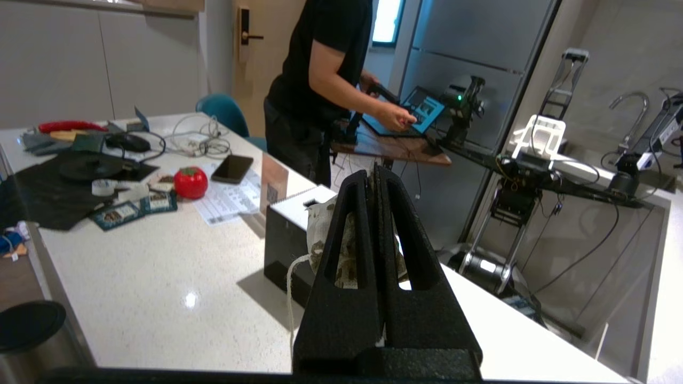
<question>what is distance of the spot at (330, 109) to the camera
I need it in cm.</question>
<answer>The camera is 134.3 cm from the spot at (330, 109).</answer>
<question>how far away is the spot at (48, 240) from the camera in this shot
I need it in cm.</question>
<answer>Close to 64.2 cm.</answer>
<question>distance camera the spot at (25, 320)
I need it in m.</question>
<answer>About 1.072 m from the camera.</answer>
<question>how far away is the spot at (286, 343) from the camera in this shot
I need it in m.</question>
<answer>0.524 m from the camera.</answer>
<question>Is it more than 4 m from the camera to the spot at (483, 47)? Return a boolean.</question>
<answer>False</answer>
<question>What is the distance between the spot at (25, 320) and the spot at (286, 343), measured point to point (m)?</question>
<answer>roughly 1.078 m</answer>
